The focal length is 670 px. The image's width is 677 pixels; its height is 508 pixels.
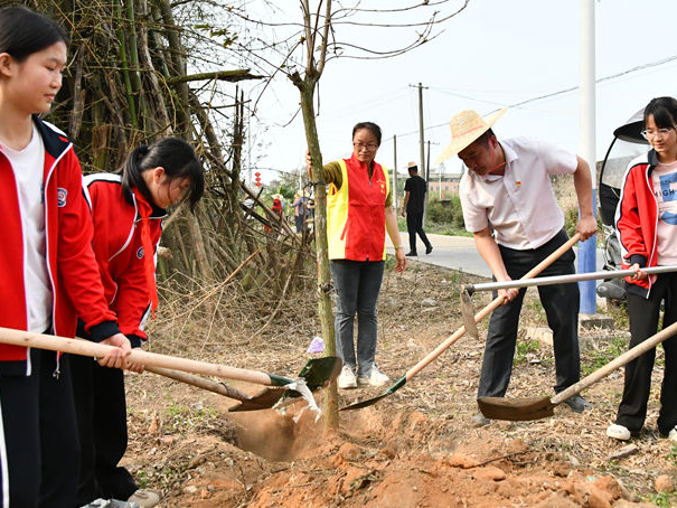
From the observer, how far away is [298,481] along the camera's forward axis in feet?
9.61

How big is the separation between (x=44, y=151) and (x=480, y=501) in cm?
187

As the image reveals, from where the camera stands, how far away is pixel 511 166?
361 centimetres

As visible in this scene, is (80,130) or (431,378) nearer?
(431,378)

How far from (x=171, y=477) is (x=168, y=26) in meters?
4.97

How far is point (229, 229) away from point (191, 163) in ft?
13.9

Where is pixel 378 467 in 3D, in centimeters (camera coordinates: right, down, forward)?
(18, 93, 292)

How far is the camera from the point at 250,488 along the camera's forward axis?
316cm

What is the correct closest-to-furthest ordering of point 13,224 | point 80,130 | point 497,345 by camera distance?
point 13,224
point 497,345
point 80,130

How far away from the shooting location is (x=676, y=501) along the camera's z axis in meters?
2.60

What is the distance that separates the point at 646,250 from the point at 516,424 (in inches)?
45.9

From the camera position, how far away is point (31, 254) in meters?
2.08

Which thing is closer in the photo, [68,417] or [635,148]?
[68,417]

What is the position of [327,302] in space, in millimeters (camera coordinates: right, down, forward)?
(-54, 250, 3444)

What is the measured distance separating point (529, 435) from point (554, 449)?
0.72 ft

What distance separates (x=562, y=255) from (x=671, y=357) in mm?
820

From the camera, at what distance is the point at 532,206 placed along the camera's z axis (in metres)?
3.65

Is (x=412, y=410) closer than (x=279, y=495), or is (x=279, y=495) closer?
(x=279, y=495)

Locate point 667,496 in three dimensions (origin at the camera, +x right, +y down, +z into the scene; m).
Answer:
(1.35, 1.00, 2.65)

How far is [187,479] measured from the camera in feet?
10.5

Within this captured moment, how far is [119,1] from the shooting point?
6.34 m

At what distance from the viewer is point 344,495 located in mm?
2654

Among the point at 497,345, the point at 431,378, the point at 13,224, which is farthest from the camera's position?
the point at 431,378
